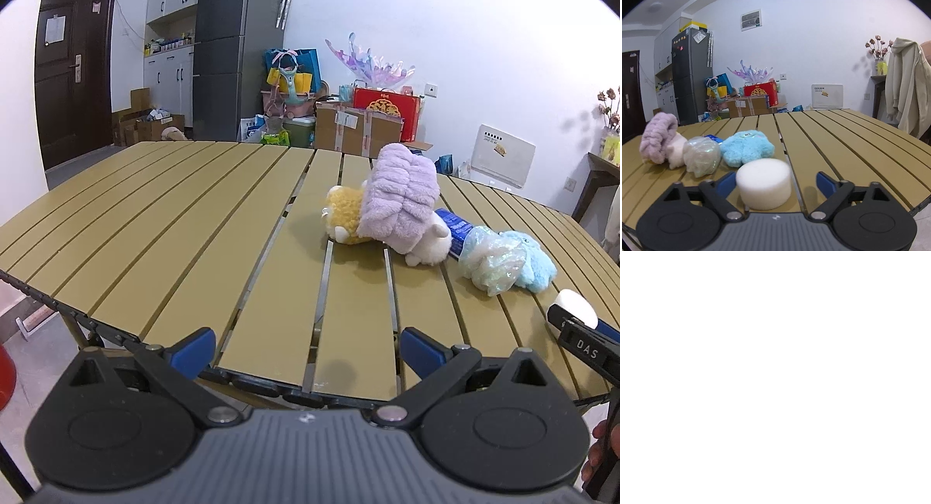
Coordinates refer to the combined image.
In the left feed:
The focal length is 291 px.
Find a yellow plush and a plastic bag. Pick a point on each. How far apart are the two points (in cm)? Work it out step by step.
Yellow plush: pixel (344, 216), depth ≈ 25.8 cm
Plastic bag: pixel (490, 261), depth ≈ 22.0 cm
Gap in the image plane ≈ 13.4 cm
Depth gap = 25.8 − 22.0 = 3.8 cm
Total distance = √(gap in the image plane² + depth gap²) = √(13.4² + 3.8²) = 13.9 cm
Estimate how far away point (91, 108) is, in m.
2.083
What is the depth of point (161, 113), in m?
2.388
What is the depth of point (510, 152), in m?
1.504
